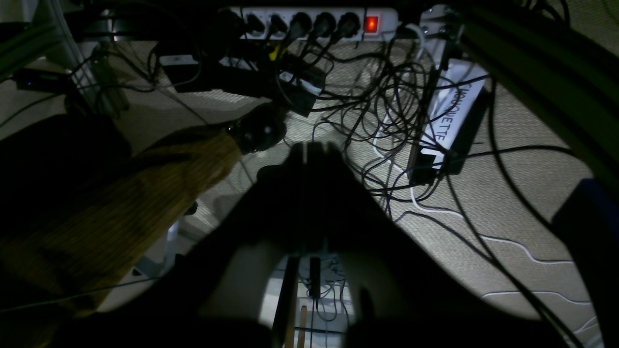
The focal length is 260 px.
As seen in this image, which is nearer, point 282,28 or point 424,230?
point 282,28

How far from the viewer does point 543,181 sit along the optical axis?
0.926 metres

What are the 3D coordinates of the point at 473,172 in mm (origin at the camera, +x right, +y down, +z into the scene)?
(577, -14, 955)

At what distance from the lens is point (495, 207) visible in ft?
3.370

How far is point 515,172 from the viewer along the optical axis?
920 millimetres

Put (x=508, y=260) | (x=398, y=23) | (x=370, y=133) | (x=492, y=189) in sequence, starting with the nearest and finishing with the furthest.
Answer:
1. (x=398, y=23)
2. (x=370, y=133)
3. (x=492, y=189)
4. (x=508, y=260)

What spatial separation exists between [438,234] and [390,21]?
3.051 ft

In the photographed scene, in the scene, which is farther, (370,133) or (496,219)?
(496,219)

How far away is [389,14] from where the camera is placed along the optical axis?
1.679ft

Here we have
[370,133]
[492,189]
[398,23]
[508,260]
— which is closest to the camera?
[398,23]

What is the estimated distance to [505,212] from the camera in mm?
1036

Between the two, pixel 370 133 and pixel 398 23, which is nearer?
pixel 398 23

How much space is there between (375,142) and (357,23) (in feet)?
1.342

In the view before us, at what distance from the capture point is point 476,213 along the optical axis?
1.058 metres

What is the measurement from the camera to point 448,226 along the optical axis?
1.116 metres

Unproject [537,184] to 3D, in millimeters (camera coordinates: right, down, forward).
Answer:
(799, 28, 935)

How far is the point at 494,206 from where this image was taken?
3.362 ft

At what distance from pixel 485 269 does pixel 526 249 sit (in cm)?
19.4

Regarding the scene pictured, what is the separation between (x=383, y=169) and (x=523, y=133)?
454 millimetres

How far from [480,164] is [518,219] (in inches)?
12.94

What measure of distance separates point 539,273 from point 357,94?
1.213 meters

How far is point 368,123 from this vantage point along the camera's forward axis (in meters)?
0.827

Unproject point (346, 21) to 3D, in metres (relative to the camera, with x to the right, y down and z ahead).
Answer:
(0.062, -0.310, 0.524)
